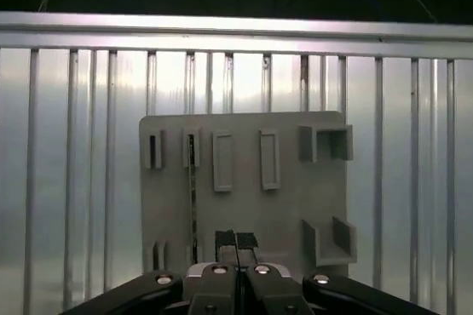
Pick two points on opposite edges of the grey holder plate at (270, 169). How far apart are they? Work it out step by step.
True size ≈ 20.5 cm
Edges: (142, 199), (345, 193)
Size in pixels = sqrt((345 - 142)^2 + (199 - 193)^2) = 203 px
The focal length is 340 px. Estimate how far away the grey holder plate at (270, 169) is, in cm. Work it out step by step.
Distance from the camera = focal length * true size / size in pixels = 340 * 20.5 / 203 = 34.3 cm
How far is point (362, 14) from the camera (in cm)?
116.5
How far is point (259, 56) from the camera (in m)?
0.35
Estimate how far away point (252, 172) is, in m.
0.34
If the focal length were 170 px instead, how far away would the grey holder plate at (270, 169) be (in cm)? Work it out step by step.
Distance from the camera = focal length * true size / size in pixels = 170 * 20.5 / 203 = 17.2 cm
